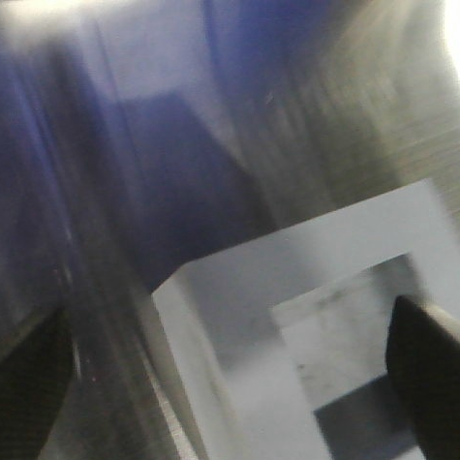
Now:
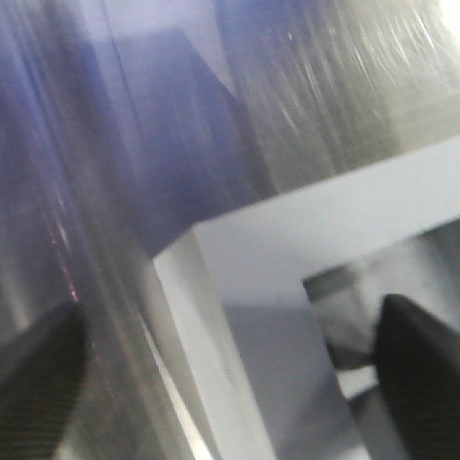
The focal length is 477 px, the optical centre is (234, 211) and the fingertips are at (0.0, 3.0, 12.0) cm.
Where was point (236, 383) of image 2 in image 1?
[217, 395]
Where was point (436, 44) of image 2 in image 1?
[401, 98]
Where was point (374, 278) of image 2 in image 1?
[334, 307]
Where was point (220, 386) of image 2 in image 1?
[206, 402]
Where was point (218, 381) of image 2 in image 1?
[204, 397]
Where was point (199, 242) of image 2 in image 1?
[191, 276]
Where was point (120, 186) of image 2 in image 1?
[122, 230]
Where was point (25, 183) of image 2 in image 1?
[35, 230]
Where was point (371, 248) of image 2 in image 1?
[333, 280]
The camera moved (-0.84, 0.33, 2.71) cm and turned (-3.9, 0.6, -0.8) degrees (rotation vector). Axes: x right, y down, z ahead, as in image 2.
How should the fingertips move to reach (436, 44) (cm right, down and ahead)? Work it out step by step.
Match in image 1: (401, 98)
Lens distortion: small
Without the rotation = (401, 98) rotated by (3.9, -0.6, 0.8) degrees = (400, 66)
Disparity in x = 400 - 436 = -36 px
Pixels from centre = 400 - 234 = 166 px
Depth = (focal length × move right - pixels from centre × move ahead) / disparity = (477 × (-0.84) - 166 × 2.71) / (-36) = (-400.68 - 449.86) / (-36) = -850.54 / (-36) = 23.6 cm
Right of the camera ≈ 9.8 cm
Down from the camera ≈ -8.2 cm
Offset = (right, down, depth) - fingertips = (9.8, -8.2, 23.6) - (0.0, 3.0, 12.0) = (9.8, -11.2, 11.6) cm
Between the fingers? no
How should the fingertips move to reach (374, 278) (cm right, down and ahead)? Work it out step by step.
Match in image 1: (334, 307)
Lens distortion: small
Without the rotation = (334, 307) rotated by (3.9, -0.6, 0.8) degrees = (327, 275)
Disparity in x = 327 - 374 = -47 px
Pixels from centre = 327 - 234 = 93 px
Depth = (focal length × move right - pixels from centre × move ahead) / disparity = (477 × (-0.84) - 93 × 2.71) / (-47) = (-400.68 - 252.03) / (-47) = -652.71 / (-47) = 13.9 cm
Right of the camera = (x - centre x) × depth / focal length = (374 - 234) × 13.9 / 477 = 4.1 cm
Down from the camera = (y - centre y) × depth / focal length = (278 - 211) × 13.9 / 477 = 2.0 cm
Offset = (right, down, depth) - fingertips = (4.1, 2.0, 13.9) - (0.0, 3.0, 12.0) = (4.1, -1.0, 1.9) cm
Between the fingers? no
